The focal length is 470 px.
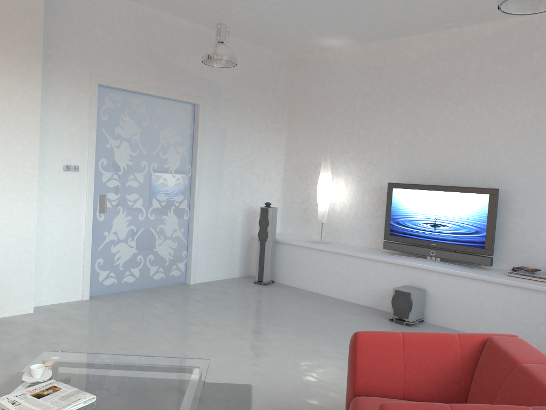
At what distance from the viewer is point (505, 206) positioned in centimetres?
540

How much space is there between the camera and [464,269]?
524cm

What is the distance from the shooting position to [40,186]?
5004 millimetres

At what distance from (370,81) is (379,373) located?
4895 mm

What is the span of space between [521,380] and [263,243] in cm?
481

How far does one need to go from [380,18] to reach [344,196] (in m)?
2.47

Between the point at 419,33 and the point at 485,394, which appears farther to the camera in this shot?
the point at 419,33

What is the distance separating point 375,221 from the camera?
6562mm

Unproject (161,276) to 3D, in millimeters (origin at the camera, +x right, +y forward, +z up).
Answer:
(-1488, 6299, -955)

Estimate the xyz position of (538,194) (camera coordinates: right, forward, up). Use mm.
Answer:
(2903, 5165, 119)

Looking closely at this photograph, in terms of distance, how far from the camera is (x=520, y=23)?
5.30 meters

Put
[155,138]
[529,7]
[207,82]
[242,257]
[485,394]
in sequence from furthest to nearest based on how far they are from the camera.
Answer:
[242,257] → [207,82] → [155,138] → [529,7] → [485,394]

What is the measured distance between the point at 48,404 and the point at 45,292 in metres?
3.07

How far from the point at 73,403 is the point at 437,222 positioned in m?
4.53

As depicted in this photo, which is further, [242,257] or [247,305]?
[242,257]

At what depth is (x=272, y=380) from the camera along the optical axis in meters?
3.58

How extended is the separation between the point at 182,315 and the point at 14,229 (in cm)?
188

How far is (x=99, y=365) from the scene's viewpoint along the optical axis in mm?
2954

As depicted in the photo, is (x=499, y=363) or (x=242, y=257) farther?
(x=242, y=257)

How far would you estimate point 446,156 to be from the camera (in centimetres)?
587

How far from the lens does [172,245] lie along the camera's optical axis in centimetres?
639

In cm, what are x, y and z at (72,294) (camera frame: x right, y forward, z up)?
(-227, 535, -102)

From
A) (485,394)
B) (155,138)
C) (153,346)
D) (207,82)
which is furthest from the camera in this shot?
(207,82)
